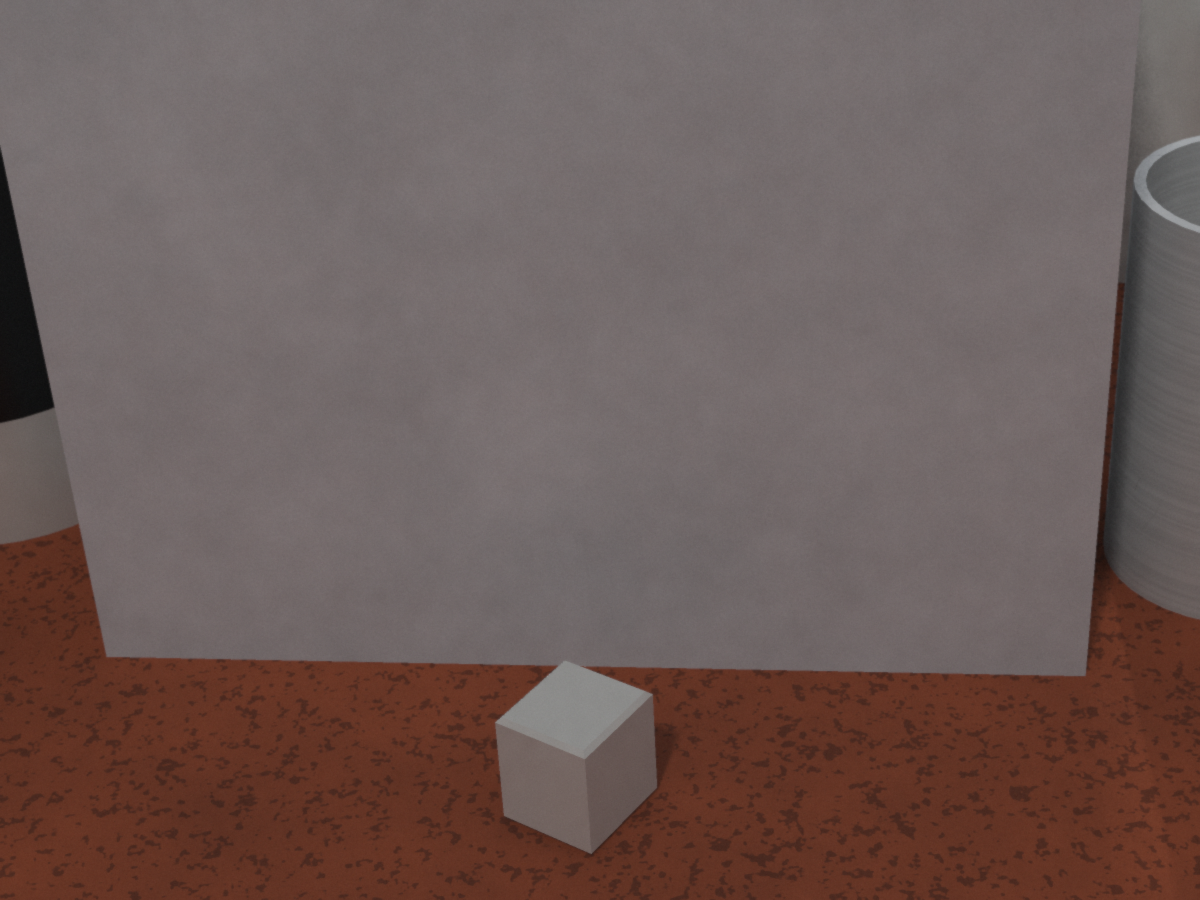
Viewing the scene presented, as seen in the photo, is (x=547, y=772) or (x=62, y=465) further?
(x=62, y=465)

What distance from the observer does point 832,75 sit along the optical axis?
0.488 metres

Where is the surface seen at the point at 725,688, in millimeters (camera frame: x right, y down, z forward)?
(32, 62, 570)

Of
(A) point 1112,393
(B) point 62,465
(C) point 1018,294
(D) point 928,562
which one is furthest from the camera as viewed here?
(A) point 1112,393

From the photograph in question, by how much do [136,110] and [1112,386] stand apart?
32.9cm

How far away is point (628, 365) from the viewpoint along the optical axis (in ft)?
1.744

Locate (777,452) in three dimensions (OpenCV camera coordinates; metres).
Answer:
(0.044, 0.001, 0.540)

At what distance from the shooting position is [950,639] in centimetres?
56.5

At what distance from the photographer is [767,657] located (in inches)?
22.58

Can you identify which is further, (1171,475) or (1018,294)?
(1171,475)

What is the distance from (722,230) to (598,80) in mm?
46

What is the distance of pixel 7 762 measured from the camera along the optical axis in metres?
0.559

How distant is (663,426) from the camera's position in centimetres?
54.0

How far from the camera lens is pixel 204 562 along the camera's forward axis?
57.5 cm

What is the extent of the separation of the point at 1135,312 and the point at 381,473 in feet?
0.646

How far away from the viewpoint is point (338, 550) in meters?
0.569

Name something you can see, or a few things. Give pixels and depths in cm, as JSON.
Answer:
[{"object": "block", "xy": [577, 755], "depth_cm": 50.3}]

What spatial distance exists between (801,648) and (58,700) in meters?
0.196
